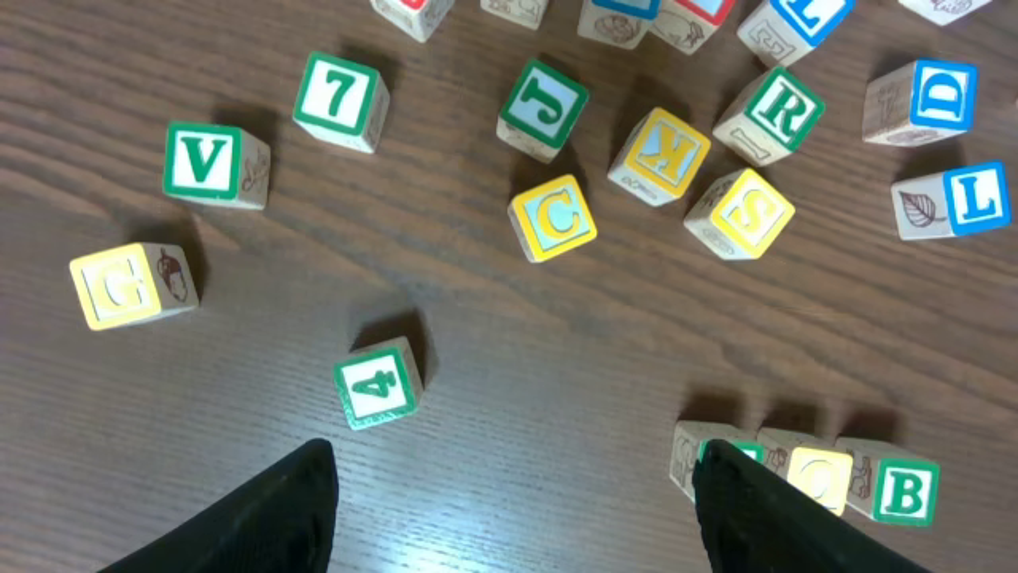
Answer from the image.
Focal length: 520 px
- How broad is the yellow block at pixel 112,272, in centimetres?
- I'd estimate 3.0 centimetres.
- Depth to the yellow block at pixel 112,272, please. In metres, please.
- Close to 0.209 metres.
